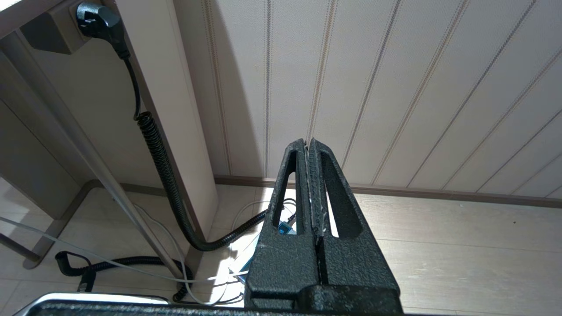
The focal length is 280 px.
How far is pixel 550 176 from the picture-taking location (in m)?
0.750

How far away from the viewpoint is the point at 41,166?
0.830m

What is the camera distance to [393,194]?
932 mm

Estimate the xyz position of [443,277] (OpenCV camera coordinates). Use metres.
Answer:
(0.466, 0.344, 0.797)

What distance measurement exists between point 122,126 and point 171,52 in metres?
0.352

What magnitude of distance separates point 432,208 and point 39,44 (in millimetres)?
1022

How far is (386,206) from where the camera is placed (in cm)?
92.8

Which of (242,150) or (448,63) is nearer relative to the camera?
(448,63)

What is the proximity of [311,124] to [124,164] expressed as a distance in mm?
609

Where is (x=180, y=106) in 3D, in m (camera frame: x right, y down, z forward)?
(-0.203, -0.103, 0.576)

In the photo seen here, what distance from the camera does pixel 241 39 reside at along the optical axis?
1.971 feet

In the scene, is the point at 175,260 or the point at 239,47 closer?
the point at 239,47

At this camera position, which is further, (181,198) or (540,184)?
(540,184)

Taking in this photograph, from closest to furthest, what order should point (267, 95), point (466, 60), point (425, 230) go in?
point (466, 60)
point (267, 95)
point (425, 230)

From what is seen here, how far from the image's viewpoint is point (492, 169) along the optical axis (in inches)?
30.06

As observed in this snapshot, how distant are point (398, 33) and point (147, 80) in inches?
18.01

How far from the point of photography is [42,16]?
28.1 centimetres

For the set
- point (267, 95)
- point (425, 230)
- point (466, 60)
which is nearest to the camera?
point (466, 60)

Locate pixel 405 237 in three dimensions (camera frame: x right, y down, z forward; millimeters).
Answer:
(383, 248, 864)

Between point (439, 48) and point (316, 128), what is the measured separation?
1.096 feet

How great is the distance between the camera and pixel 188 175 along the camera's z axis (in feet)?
2.102

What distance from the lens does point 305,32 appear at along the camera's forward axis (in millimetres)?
570

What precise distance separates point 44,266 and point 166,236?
340 mm
